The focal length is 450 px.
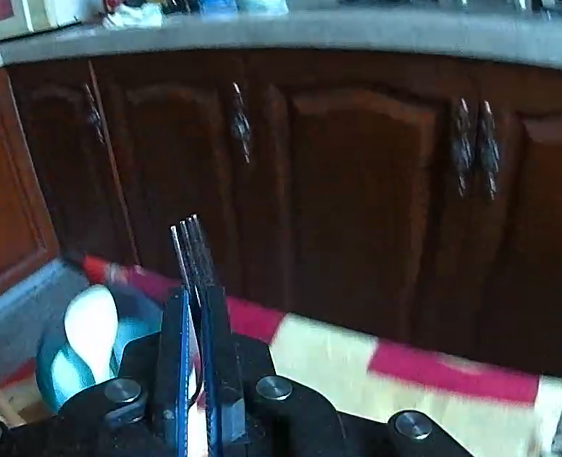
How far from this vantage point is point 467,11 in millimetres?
599

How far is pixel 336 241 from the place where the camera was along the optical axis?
2.844 feet

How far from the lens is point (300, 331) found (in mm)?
424

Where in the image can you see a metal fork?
[193, 253]

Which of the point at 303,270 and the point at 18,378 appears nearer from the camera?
the point at 18,378

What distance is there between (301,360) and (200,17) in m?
0.681

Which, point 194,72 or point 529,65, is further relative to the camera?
point 194,72

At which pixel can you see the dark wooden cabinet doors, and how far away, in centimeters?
(383, 195), 76.9 centimeters

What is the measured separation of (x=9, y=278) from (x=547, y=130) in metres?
1.462

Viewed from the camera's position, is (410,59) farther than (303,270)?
No

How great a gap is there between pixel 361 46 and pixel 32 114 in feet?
3.101

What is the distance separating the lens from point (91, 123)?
99.6 centimetres

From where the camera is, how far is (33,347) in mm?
1139

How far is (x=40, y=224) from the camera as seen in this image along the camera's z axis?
1299 mm

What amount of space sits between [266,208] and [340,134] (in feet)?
0.776

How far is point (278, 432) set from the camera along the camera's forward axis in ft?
0.251

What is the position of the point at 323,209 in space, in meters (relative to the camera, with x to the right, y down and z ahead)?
(0.080, -0.035, 0.841)

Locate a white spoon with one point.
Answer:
(93, 336)

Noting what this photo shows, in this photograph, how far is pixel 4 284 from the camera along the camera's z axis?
1.225 meters

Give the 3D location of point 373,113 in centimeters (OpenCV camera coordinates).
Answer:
(15.4, -18.0, 69.7)
